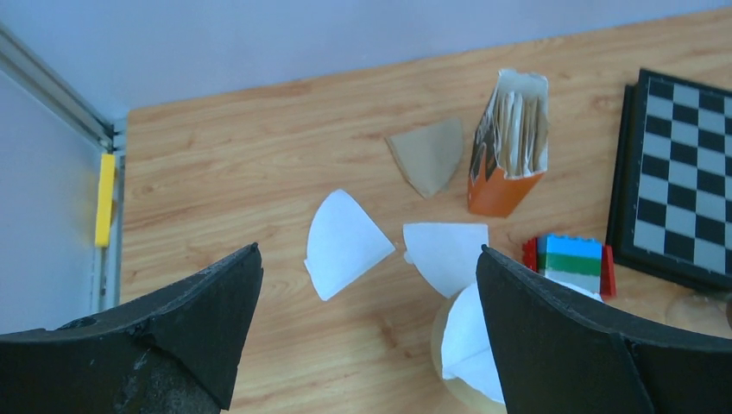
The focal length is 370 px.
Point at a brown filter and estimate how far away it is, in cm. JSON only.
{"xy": [426, 153], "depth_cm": 55.1}
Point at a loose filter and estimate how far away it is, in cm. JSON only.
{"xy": [343, 243], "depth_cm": 49.7}
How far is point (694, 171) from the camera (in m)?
0.50
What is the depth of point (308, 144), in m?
0.56
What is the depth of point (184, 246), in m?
0.50
